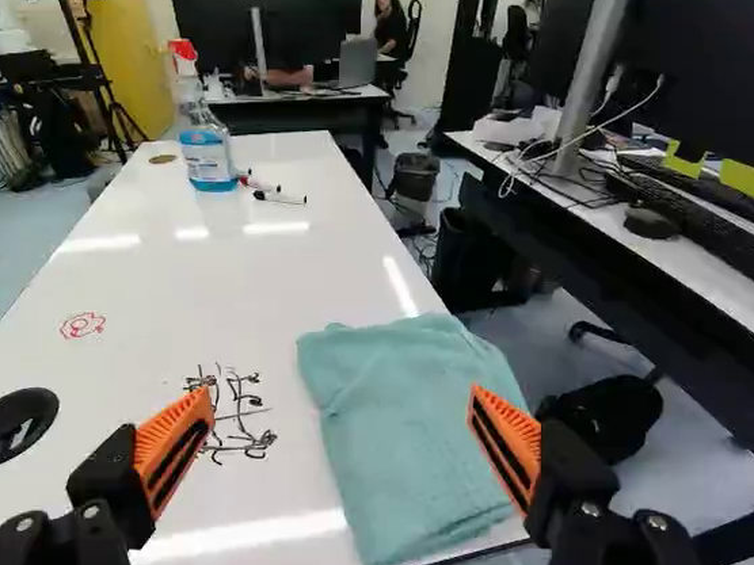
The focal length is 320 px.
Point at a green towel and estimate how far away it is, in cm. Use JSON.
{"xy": [388, 385], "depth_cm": 32.2}
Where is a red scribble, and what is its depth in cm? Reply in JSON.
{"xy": [82, 324], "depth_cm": 42.1}
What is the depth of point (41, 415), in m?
0.320
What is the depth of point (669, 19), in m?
0.420
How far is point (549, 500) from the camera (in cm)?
11.2
